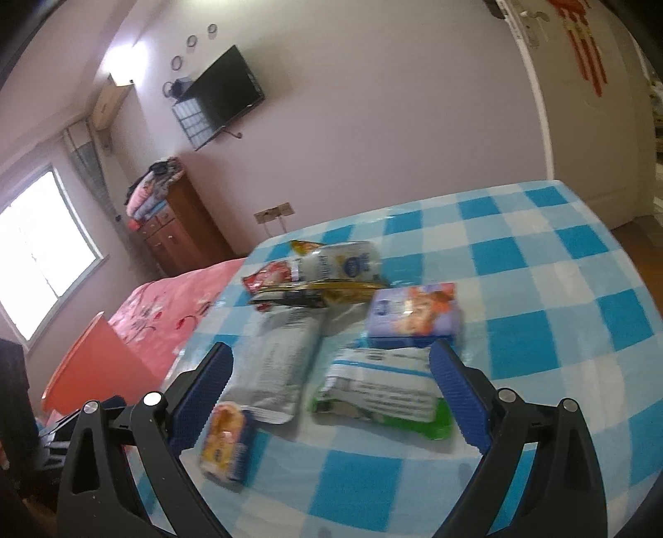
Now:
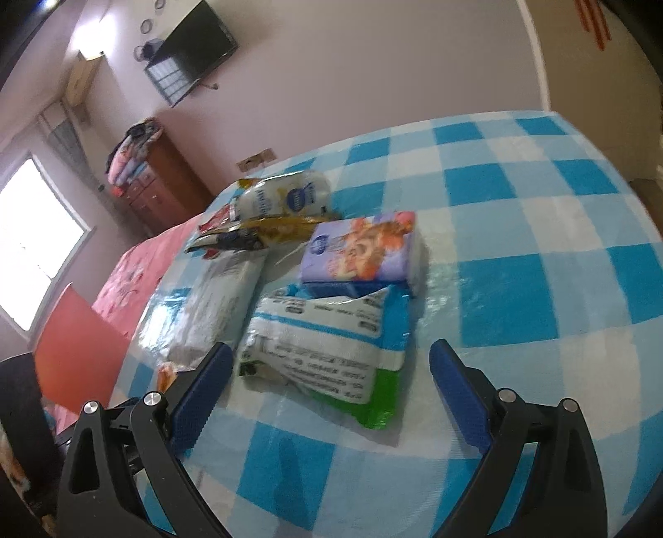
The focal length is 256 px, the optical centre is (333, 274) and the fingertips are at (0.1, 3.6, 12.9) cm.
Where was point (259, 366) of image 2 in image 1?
[336, 403]
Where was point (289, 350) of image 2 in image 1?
[372, 388]
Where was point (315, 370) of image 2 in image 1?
[395, 401]
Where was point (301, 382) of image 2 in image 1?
[380, 411]
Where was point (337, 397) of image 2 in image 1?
[410, 418]
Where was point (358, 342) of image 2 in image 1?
[427, 379]
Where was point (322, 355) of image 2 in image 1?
[401, 389]
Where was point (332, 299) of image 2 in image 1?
[404, 349]
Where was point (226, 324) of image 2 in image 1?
[297, 370]
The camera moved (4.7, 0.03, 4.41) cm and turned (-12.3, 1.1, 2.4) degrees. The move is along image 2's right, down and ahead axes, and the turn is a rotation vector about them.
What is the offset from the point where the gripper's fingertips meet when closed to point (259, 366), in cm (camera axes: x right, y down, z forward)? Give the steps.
Match in image 1: (336, 403)
Lens distortion: too large to triangulate
Depth ~ 14.4 cm
Right of the camera ~ -4.5 cm
Down from the camera ~ 5.6 cm
From the fingertips = (right, down, depth) - fingertips = (-4.5, 5.6, 14.4) - (0.1, 3.6, 12.9) = (-4.6, 2.0, 1.5) cm
Would the fingertips close on that exact spot? no
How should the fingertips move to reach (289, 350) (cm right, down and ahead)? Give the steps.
Match in image 1: (372, 388)
Lens distortion: small
With the camera's turn undone = (372, 388) rotated by (12.3, -1.1, -2.4) degrees = (368, 325)
Parallax in x = 368 - 289 = 79 px
Pixels from centre = 368 - 333 = 35 px
Depth = (focal length * move right - pixels from centre * move ahead) / parallax = (256 * 4.7 - 35 * 4.41) / 79 = (1203.2 - 154.35) / 79 = 1048.85 / 79 = 13.3 cm
Right of the camera ~ -2.4 cm
Down from the camera ~ 4.1 cm
From the fingertips = (right, down, depth) - fingertips = (-2.4, 4.1, 13.3) - (0.1, 3.6, 12.9) = (-2.5, 0.5, 0.4) cm
Would the fingertips close on that exact spot? maybe
